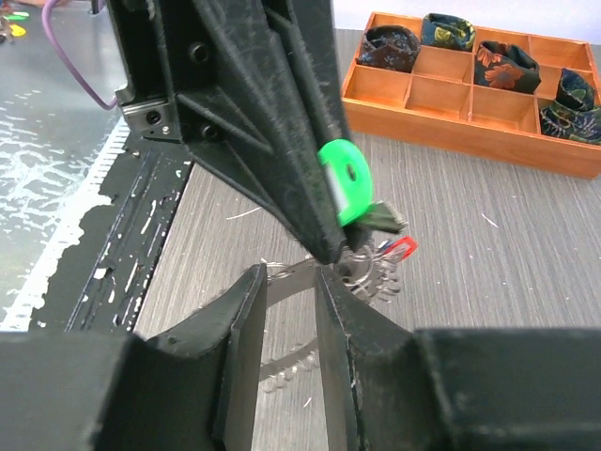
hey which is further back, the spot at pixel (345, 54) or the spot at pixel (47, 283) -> The spot at pixel (345, 54)
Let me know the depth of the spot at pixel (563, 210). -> Approx. 18 inches
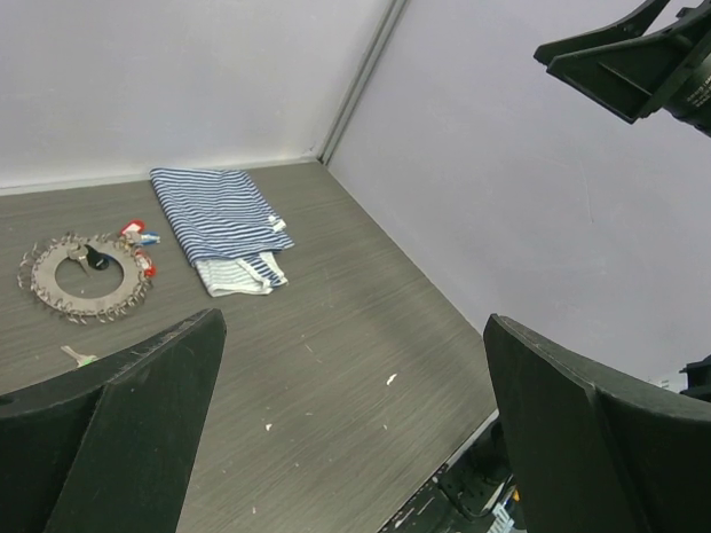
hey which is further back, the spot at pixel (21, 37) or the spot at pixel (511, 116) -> The spot at pixel (511, 116)
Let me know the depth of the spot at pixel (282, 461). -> Approx. 23 inches
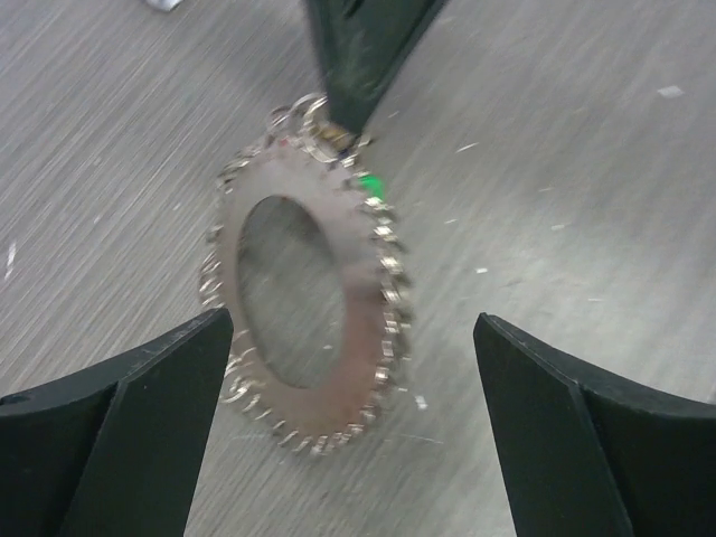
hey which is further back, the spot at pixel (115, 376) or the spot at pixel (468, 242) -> The spot at pixel (468, 242)
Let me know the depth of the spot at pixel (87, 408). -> Approx. 3 inches
